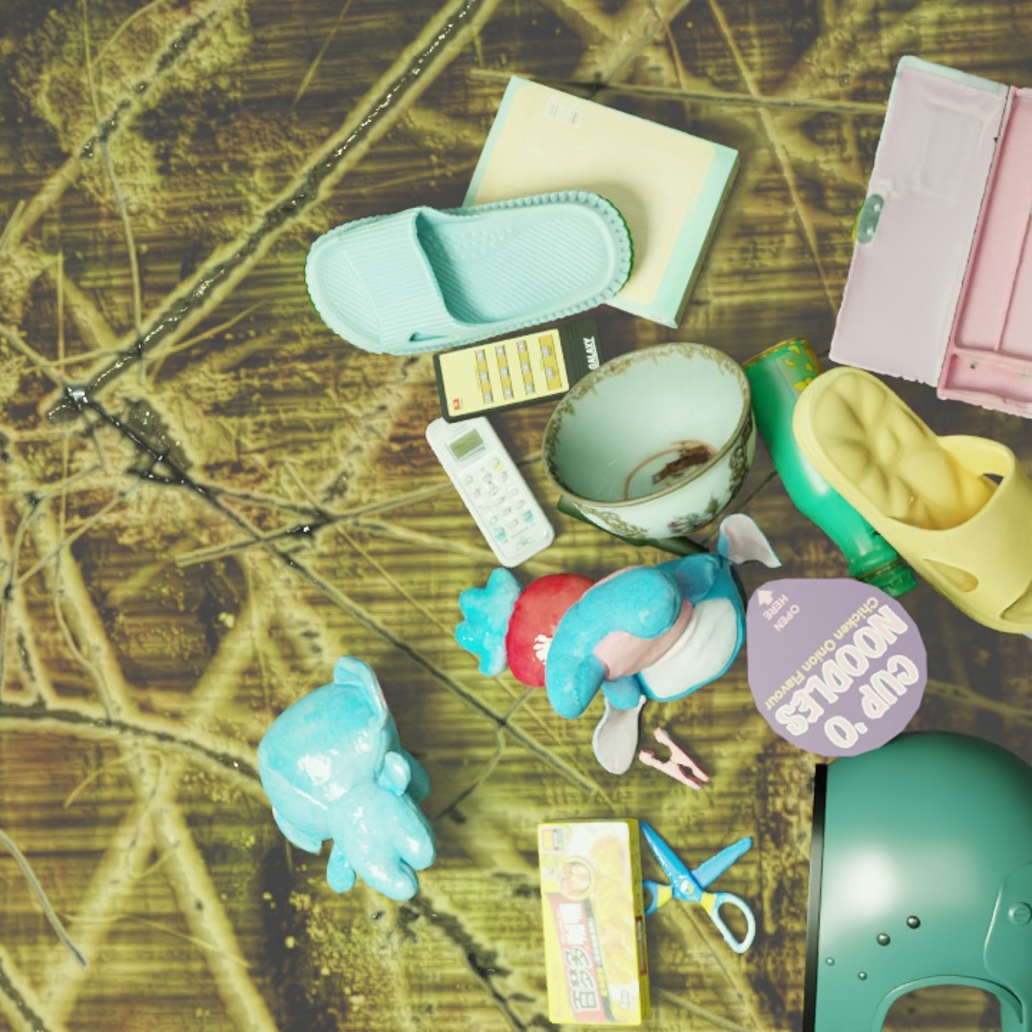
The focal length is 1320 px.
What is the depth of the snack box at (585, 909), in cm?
100.9
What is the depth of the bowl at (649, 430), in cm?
97.4
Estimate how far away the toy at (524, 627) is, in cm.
102.2
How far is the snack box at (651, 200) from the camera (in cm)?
104.1
